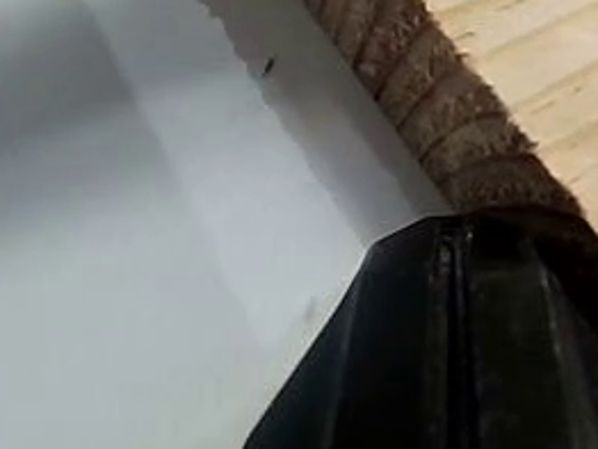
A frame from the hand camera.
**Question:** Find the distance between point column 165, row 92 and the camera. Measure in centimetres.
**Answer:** 11.5

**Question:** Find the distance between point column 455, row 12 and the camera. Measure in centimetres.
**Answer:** 8.8

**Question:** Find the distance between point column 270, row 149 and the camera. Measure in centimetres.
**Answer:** 11.1

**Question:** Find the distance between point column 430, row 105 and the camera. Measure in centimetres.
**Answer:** 9.5

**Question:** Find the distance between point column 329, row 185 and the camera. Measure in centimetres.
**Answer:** 10.9

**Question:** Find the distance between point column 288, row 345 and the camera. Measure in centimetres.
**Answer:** 9.8

